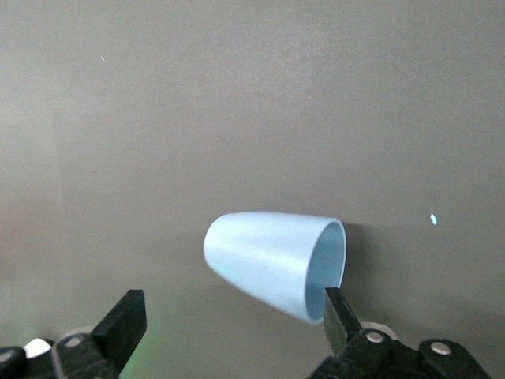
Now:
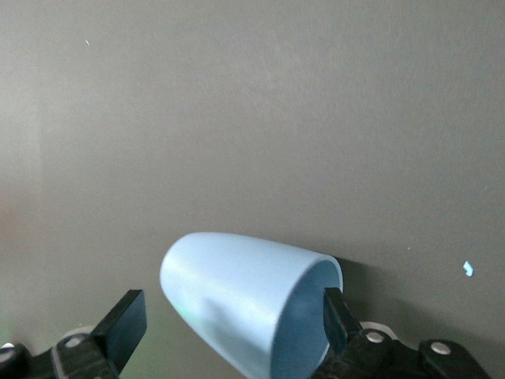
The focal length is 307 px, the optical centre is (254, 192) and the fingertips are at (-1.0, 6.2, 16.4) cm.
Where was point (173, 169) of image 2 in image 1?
[196, 165]
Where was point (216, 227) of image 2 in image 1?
[241, 209]
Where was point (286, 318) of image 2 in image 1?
[311, 272]
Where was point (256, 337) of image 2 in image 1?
[292, 290]
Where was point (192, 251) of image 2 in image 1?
[229, 229]
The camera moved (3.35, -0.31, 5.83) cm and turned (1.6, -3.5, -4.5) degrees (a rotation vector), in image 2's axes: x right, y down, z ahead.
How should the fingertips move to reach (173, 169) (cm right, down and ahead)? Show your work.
Same point in image 1: (196, 165)
Lens distortion: small
With the camera's turn undone = (196, 165) rotated by (-1.6, 3.5, 4.5) degrees = (217, 170)
Shift in x = 217 - 173 = 44 px
Pixels from centre = 217 - 254 = -37 px
Depth = (focal length * move right - pixels from centre * move ahead) / shift = (307 * 3.35 - (-37) * 5.83) / 44 = (1028.45 - (-215.71)) / 44 = 1244.16 / 44 = 28.3 cm
Right of the camera = (x - centre x) * depth / focal length = (173 - 254) * 28.3 / 307 = -7.5 cm
Down from the camera = (y - centre y) * depth / focal length = (169 - 192) * 28.3 / 307 = -2.1 cm
Offset = (right, down, depth) - fingertips = (-7.5, -2.1, 28.3) - (-1.0, 6.2, 16.4) = (-6.5, -8.3, 11.9) cm
Is that point where the fingertips would close? no
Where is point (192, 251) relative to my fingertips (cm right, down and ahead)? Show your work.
Same point in image 1: (229, 229)
Lens distortion: small
With the camera's turn undone = (229, 229) rotated by (-1.6, 3.5, 4.5) degrees = (245, 236)
Shift in x = 245 - 192 = 53 px
Pixels from centre = 245 - 254 = -9 px
Depth = (focal length * move right - pixels from centre * move ahead) / shift = (307 * 3.35 - (-9) * 5.83) / 53 = (1028.45 - (-52.47)) / 53 = 1080.92 / 53 = 20.4 cm
Right of the camera = (x - centre x) * depth / focal length = (192 - 254) * 20.4 / 307 = -4.1 cm
Down from the camera = (y - centre y) * depth / focal length = (251 - 192) * 20.4 / 307 = 3.9 cm
Offset = (right, down, depth) - fingertips = (-4.1, 3.9, 20.4) - (-1.0, 6.2, 16.4) = (-3.1, -2.3, 4.0) cm
Is that point where the fingertips would close? no
